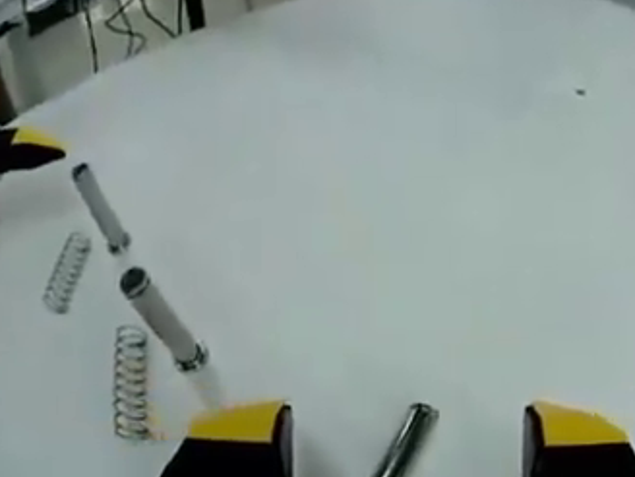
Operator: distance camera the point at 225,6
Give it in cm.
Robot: The point at 225,6 sits about 278.6 centimetres away.
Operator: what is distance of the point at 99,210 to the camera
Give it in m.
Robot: Around 0.214 metres.
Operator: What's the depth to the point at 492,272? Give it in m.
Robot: 0.188 metres from the camera.
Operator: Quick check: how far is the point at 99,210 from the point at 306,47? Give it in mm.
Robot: Roughly 316 millimetres.
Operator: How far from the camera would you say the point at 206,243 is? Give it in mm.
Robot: The camera is 228 millimetres from the point at 206,243.
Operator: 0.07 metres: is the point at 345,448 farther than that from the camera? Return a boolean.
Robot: True
